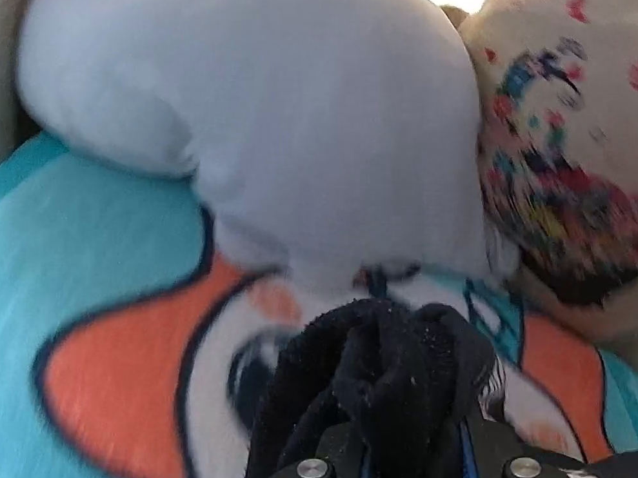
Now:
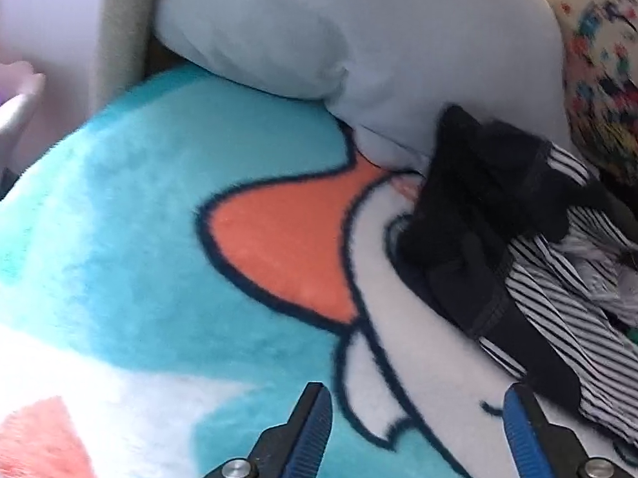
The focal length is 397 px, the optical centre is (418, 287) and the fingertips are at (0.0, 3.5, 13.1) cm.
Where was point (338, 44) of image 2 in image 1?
[182, 127]
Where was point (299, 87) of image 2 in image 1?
[155, 168]
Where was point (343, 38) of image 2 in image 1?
[186, 122]
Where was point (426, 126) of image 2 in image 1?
[288, 217]
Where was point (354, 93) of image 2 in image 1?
[207, 182]
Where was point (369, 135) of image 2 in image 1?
[227, 228]
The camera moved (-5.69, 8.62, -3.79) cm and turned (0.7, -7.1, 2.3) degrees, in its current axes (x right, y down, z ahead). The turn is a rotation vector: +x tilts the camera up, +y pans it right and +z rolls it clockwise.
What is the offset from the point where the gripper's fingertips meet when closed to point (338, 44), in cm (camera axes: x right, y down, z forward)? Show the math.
In image 1: (182, 127)
Lens distortion: too large to triangulate
Estimated depth ~ 23.3 cm
Right of the camera ~ -5.6 cm
Down from the camera ~ -16.9 cm
From the fingertips = (right, down, depth) - fingertips = (-5.6, -16.9, 23.3) - (0.0, 3.5, 13.1) = (-5.6, -20.4, 10.2) cm
Is that point where the fingertips would close? no
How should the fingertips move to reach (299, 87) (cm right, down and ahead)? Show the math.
In image 1: (155, 168)
Lens distortion: too large to triangulate
Estimated depth ~ 27.1 cm
Right of the camera ~ -9.3 cm
Down from the camera ~ -15.6 cm
From the fingertips = (right, down, depth) - fingertips = (-9.3, -15.6, 27.1) - (0.0, 3.5, 13.1) = (-9.3, -19.1, 14.0) cm
Is that point where the fingertips would close? no
